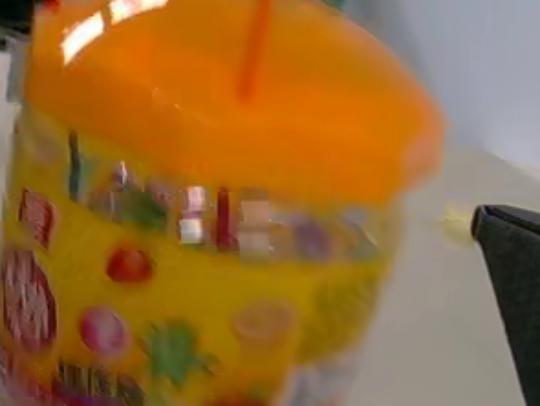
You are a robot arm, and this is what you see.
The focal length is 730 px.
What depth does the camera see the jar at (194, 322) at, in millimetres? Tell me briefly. Along the camera's viewing axis, the jar at (194, 322) is 205 millimetres out.
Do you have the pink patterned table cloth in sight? Nope.
